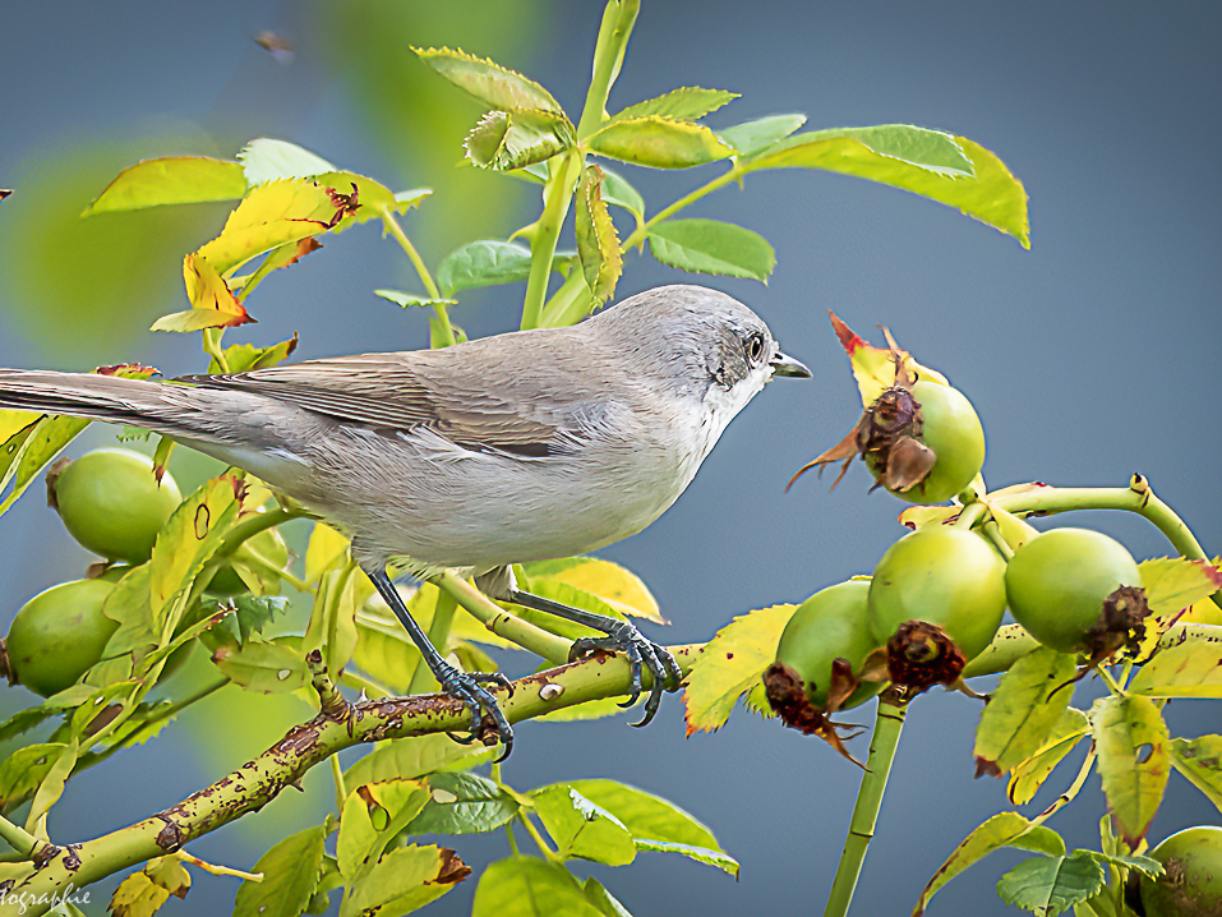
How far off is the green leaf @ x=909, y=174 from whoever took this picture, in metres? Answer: Approx. 0.175m.
